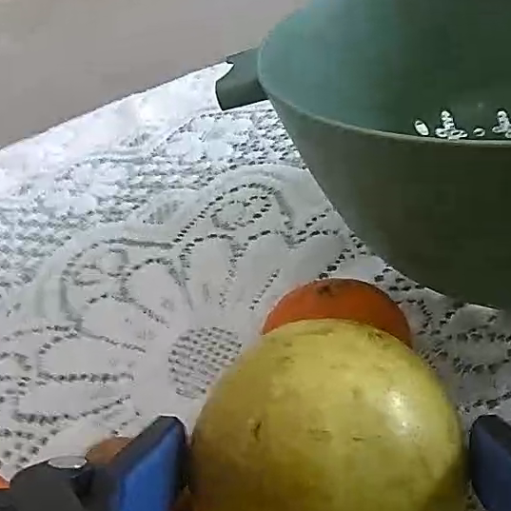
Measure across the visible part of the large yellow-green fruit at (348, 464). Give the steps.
Real size ≈ 5.5 cm
Opposite edges: (191, 482), (462, 452)
Apparent size = √((462 − 191)² + (482 − 452)²) = 273 px
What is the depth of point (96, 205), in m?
0.35
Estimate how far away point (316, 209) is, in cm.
30.5
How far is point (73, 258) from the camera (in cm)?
31.7
